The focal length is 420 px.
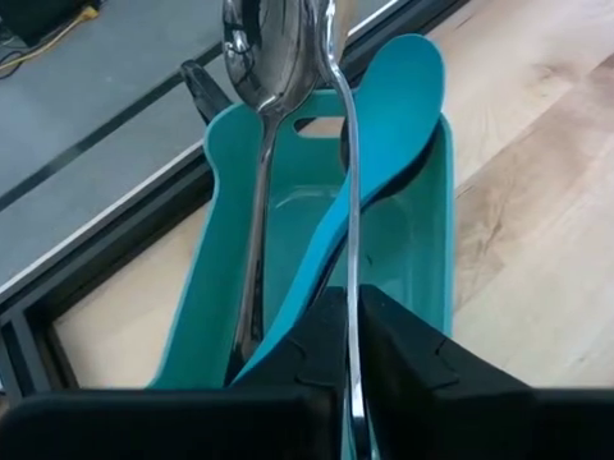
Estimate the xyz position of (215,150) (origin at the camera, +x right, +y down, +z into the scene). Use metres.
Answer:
(-0.040, -0.035, 0.183)

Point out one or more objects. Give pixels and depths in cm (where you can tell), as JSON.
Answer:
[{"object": "teal spoon", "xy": [385, 116], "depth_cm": 15.4}, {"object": "teal tray", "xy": [430, 243]}, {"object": "metal spoon", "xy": [270, 64]}]

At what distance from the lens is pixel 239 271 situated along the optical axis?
0.198 metres

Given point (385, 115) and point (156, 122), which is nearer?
point (385, 115)

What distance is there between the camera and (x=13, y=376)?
189 millimetres

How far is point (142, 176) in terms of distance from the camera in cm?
153.2

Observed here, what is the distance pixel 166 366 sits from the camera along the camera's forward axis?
157 mm

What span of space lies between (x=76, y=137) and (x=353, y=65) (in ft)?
5.981

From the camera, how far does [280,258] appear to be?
204 mm

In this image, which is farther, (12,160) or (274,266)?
(12,160)

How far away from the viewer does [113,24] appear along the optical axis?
2.131m

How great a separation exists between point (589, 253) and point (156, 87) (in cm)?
188.7

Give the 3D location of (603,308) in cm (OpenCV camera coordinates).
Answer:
(12.1, 3.2, 16.5)

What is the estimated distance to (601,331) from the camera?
16.1 cm

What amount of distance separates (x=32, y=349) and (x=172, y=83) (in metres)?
1.773

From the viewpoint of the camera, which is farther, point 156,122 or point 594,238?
point 156,122

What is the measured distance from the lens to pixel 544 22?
0.819 feet

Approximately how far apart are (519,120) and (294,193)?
127mm
